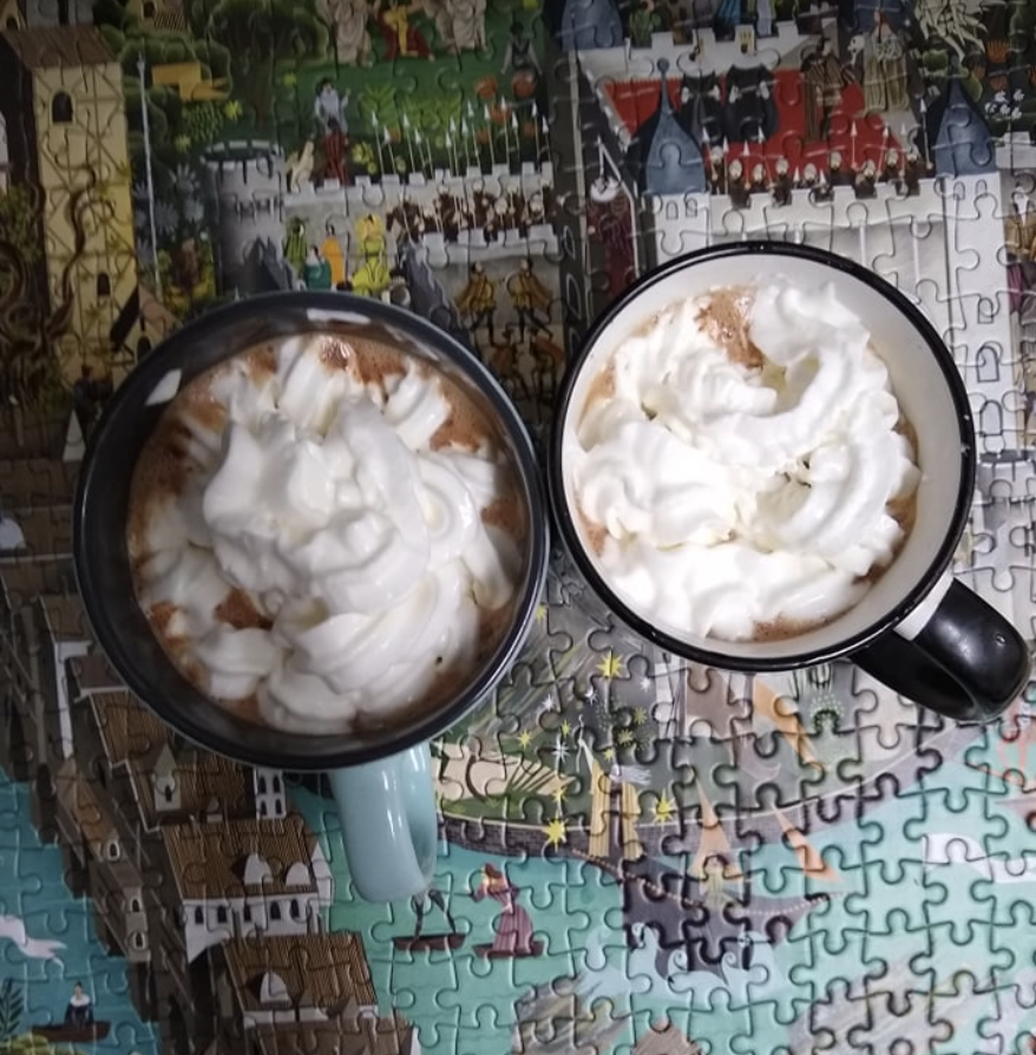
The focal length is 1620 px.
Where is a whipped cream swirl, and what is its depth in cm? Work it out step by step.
Position in the image: (327, 543)
Endpoints: (323, 338), (327, 731)
Size in pixels = sqrt((327 - 323)^2 + (731 - 338)^2) = 393 px
Physical size: about 7.8 cm
Distance = focal length * physical size / size in pixels = 1620 * 7.8 / 393 = 32.2 cm
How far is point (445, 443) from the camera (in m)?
0.335
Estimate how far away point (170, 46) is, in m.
0.395
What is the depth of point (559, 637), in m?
0.386
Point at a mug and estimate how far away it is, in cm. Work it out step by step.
Position in the image: (139, 660)
Endpoints: (215, 310), (394, 896)
Size in pixels = sqrt((394 - 215)^2 + (896 - 310)^2) = 613 px
Physical size: about 12.3 cm
Distance = focal length * physical size / size in pixels = 1620 * 12.3 / 613 = 32.5 cm
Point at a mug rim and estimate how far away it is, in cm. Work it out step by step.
Position in the image: (185, 690)
Endpoints: (221, 751), (376, 301)
Size in pixels = sqrt((376 - 221)^2 + (751 - 301)^2) = 476 px
Physical size: about 9.5 cm
Distance = focal length * physical size / size in pixels = 1620 * 9.5 / 476 = 32.3 cm
